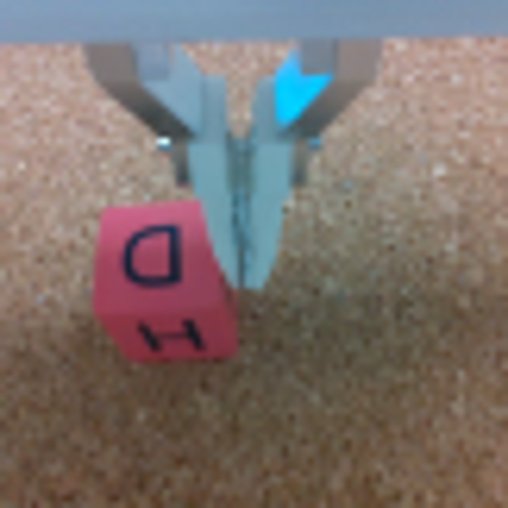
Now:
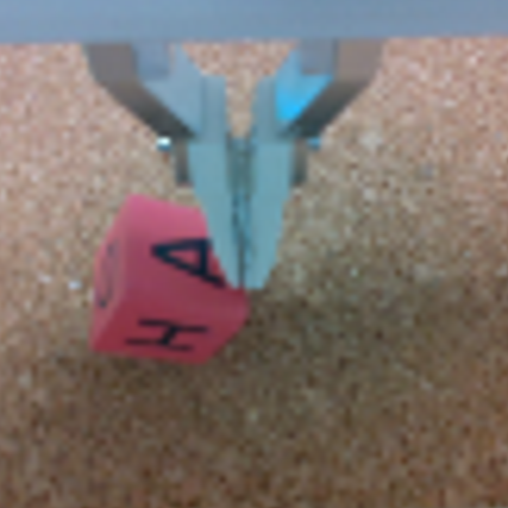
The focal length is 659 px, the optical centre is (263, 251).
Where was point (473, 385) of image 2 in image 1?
[361, 401]
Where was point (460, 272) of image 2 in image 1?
[366, 288]
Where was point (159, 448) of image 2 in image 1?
[45, 440]
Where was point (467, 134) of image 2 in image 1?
[393, 151]
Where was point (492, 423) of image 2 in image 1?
[373, 440]
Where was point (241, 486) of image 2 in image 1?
[120, 483]
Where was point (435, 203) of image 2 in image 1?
[352, 217]
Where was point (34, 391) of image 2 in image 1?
out of view
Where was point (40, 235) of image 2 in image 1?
out of view
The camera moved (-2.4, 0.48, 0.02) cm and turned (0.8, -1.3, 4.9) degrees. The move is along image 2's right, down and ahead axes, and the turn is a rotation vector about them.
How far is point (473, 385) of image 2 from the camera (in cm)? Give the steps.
Match in image 1: (361, 401)
Lens distortion: small
Without the rotation = (361, 401) rotated by (-0.8, 1.3, -4.9) degrees = (390, 402)
Disparity in x = 390 - 473 = -83 px
Pixels from centre = 390 - 263 = 127 px
Depth = (focal length × move right - pixels from centre × move ahead) / disparity = (659 × (-2.4) - 127 × 0.02) / (-83) = (-1581.6 - 2.54) / (-83) = -1584.14 / (-83) = 19.1 cm
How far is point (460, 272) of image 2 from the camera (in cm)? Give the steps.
Match in image 1: (366, 288)
Lens distortion: small
Without the rotation = (366, 288) rotated by (-0.8, 1.3, -4.9) degrees = (385, 288)
Disparity in x = 385 - 460 = -75 px
Pixels from centre = 385 - 263 = 122 px
Depth = (focal length × move right - pixels from centre × move ahead) / disparity = (659 × (-2.4) - 122 × 0.02) / (-75) = (-1581.6 - 2.44) / (-75) = -1584.04 / (-75) = 21.1 cm
